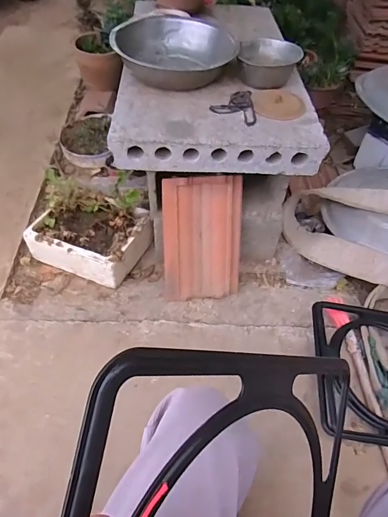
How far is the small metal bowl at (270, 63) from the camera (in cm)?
99.7
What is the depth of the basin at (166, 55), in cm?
101.6
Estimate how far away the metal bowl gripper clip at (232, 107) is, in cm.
93.1
